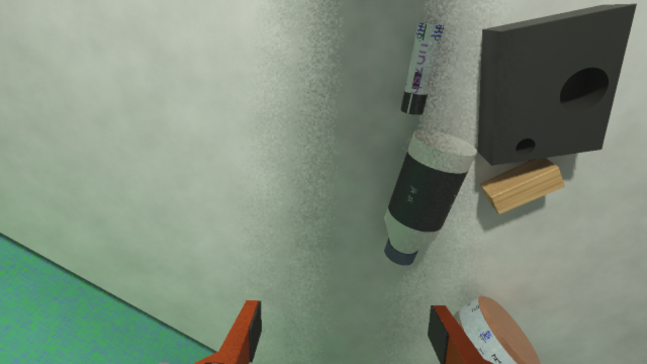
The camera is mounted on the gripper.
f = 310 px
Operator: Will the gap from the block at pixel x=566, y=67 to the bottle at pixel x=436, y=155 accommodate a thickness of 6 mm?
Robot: yes
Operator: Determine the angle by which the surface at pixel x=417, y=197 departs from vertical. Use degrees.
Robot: 59
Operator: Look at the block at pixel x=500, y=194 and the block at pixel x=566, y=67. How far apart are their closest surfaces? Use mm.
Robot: 13
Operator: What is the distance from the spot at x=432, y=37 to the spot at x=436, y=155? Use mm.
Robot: 83
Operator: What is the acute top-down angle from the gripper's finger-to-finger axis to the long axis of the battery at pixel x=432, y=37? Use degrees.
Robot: 86
